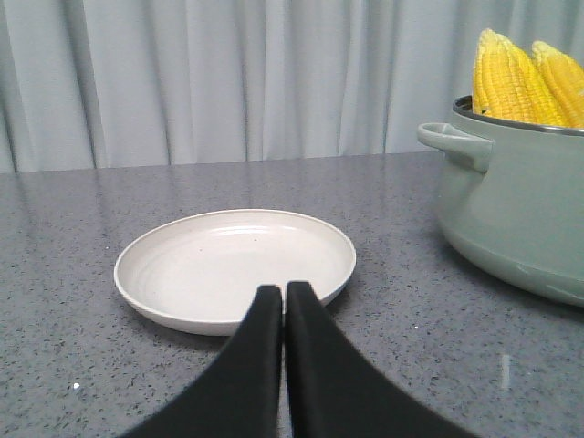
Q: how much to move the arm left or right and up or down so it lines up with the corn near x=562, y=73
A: Approximately 27.7cm to the right and 2.5cm up.
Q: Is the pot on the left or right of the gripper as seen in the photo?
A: right
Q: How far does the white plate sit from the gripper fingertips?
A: Distance is 28.6cm.
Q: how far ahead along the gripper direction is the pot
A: Looks like 20.1cm.
